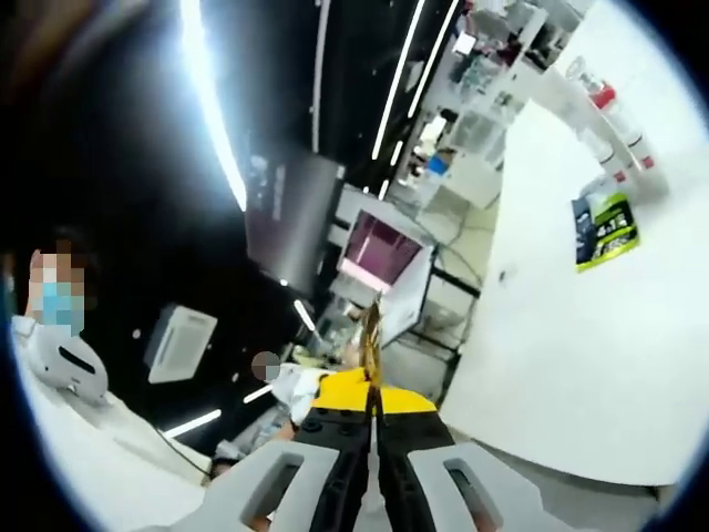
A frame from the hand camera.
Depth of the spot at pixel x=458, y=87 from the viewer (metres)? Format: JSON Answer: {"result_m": 3.60}
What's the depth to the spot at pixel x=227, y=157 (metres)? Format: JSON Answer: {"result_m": 1.58}
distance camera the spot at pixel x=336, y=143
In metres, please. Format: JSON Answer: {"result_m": 3.62}
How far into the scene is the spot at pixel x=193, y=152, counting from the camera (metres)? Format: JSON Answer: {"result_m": 1.42}
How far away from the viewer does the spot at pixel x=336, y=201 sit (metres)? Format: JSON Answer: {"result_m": 0.62}
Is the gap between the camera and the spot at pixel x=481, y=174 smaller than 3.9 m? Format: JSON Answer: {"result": true}
